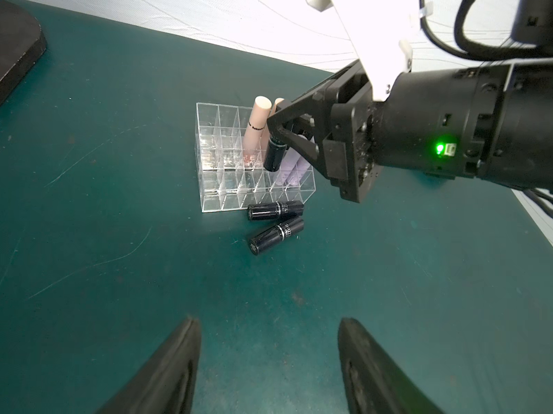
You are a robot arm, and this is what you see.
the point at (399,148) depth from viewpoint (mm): 141
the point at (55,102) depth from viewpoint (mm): 276
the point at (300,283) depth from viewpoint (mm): 279
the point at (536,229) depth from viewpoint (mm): 524
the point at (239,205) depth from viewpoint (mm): 296
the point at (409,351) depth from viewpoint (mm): 289
